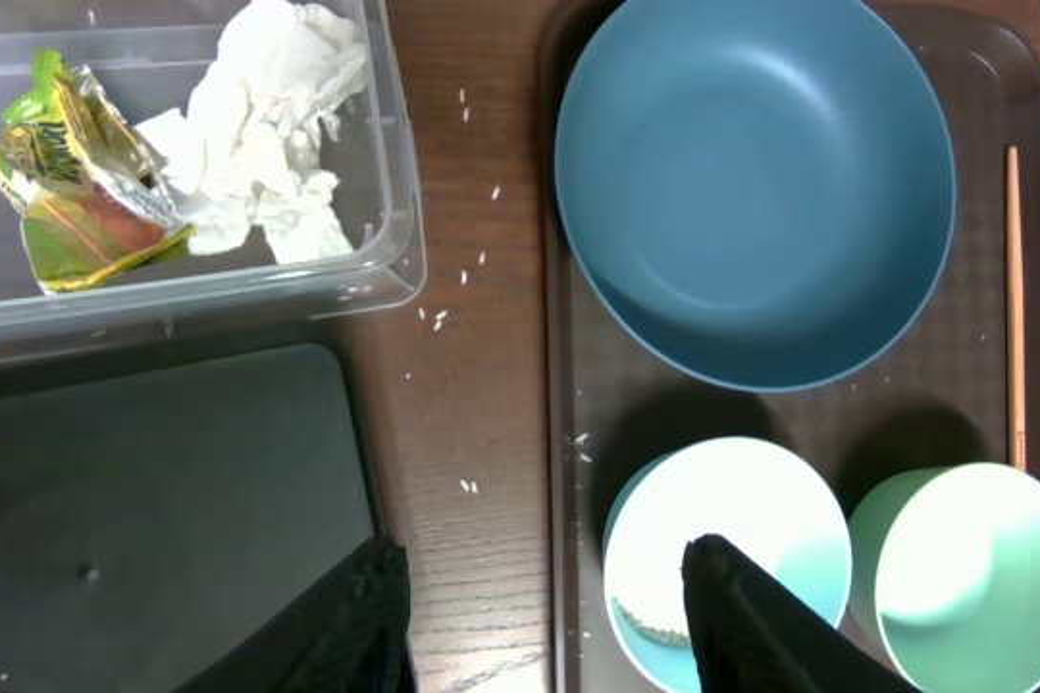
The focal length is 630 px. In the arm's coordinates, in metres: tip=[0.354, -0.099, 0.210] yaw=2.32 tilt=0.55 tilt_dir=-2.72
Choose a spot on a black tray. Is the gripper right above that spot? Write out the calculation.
Black tray: pixel (911, 414)
Where the gripper would land: (453, 442)
Error right in the picture ≈ 0.255 m
Error up in the picture ≈ 0.016 m
Picture right, in the arm's axes = (cos(yaw), sin(yaw)) = (cos(2.32), sin(2.32)) = (-0.681, 0.732)
Picture up, in the arm's axes = (-sin(yaw), cos(yaw)) = (-0.732, -0.681)
Move = error right · picture right + error up · picture up = 0.255 · (-0.681, 0.732) + 0.016 · (-0.732, -0.681) = (-0.185, 0.176) m
Target = tip + move = (0.354, -0.099) + (-0.185, 0.176) = (0.169, 0.077) m
Length of the move = √((-0.185)² + 0.176²) = 0.255 m
Lined up (within 0.02 m)? 0.255 ≥ 0.02, so no
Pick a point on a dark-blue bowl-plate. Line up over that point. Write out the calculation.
Dark-blue bowl-plate: pixel (757, 176)
Where the gripper would land: (453, 442)
Error right in the picture ≈ 0.158 m
Error up in the picture ≈ 0.142 m
Picture right, in the arm's axes = (cos(yaw), sin(yaw)) = (cos(2.32), sin(2.32)) = (-0.681, 0.732)
Picture up, in the arm's axes = (-sin(yaw), cos(yaw)) = (-0.732, -0.681)
Move = error right · picture right + error up · picture up = 0.158 · (-0.681, 0.732) + 0.142 · (-0.732, -0.681) = (-0.212, 0.019) m
Target = tip + move = (0.354, -0.099) + (-0.212, 0.019) = (0.142, -0.080) m
Length of the move = √((-0.212)² + 0.019²) = 0.213 m
Lined up to begin with (within 0.02 m)? 0.213 ≥ 0.02, so no
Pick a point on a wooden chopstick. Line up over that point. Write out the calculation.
Wooden chopstick: pixel (1014, 162)
Where the gripper would land: (453, 442)
Error right in the picture ≈ 0.322 m
Error up in the picture ≈ 0.163 m
Picture right, in the arm's axes = (cos(yaw), sin(yaw)) = (cos(2.32), sin(2.32)) = (-0.681, 0.732)
Picture up, in the arm's axes = (-sin(yaw), cos(yaw)) = (-0.732, -0.681)
Move = error right · picture right + error up · picture up = 0.322 · (-0.681, 0.732) + 0.163 · (-0.732, -0.681) = (-0.339, 0.125) m
Target = tip + move = (0.354, -0.099) + (-0.339, 0.125) = (0.015, 0.026) m
Length of the move = √((-0.339)² + 0.125²) = 0.361 m
Lined up to begin with (within 0.02 m)? 0.361 ≥ 0.02, so no
